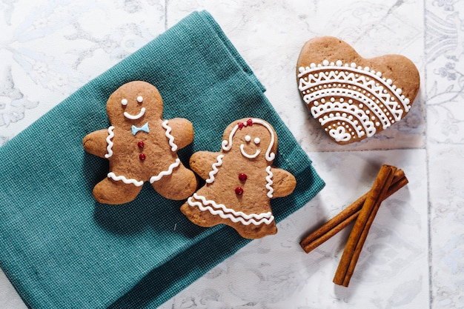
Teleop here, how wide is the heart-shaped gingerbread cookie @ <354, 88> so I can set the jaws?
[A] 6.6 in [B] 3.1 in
[B]
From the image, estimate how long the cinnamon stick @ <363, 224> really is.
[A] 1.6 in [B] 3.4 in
[B]
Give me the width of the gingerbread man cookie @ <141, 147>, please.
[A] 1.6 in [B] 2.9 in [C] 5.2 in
[B]
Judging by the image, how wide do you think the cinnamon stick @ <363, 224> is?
0.4 in
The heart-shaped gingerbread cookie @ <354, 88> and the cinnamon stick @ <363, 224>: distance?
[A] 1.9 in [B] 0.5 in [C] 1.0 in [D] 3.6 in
[D]
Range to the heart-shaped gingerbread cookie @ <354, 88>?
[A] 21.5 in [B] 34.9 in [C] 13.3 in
[A]
